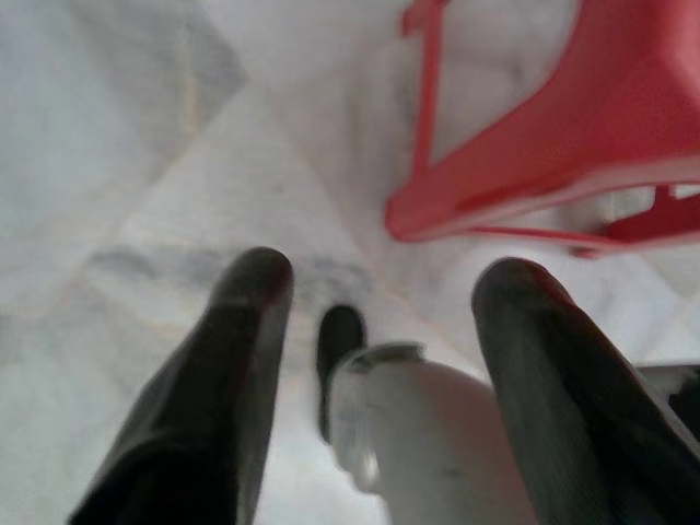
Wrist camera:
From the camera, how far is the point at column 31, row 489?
~614 millimetres
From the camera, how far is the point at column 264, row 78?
~618 millimetres
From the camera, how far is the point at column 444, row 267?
~651 millimetres
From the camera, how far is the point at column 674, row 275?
~698 millimetres
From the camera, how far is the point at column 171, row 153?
~611 millimetres
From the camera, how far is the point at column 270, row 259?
~101 millimetres
